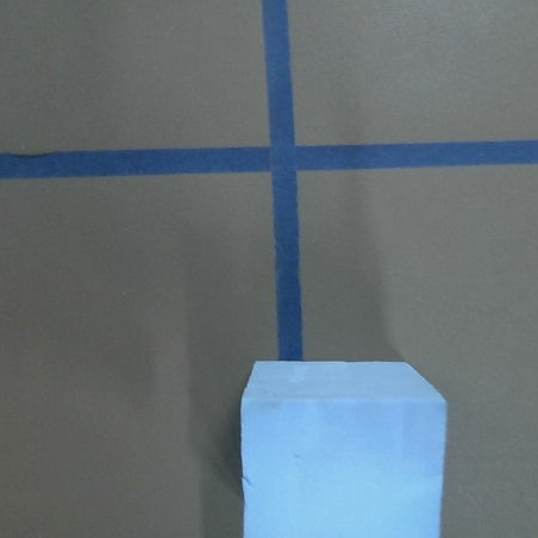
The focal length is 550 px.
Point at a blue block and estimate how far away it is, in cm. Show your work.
Location: (344, 439)
Endpoints: (242, 449), (443, 449)
Span in the image = 443 - 242 = 201 px
Actual span ≈ 5.9 cm
Distance from the camera = focal length × actual span / span in the image = 550 × 5.9 / 201 = 16.1 cm
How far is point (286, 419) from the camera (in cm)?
16.1
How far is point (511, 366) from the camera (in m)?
0.23
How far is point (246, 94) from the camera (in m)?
0.22
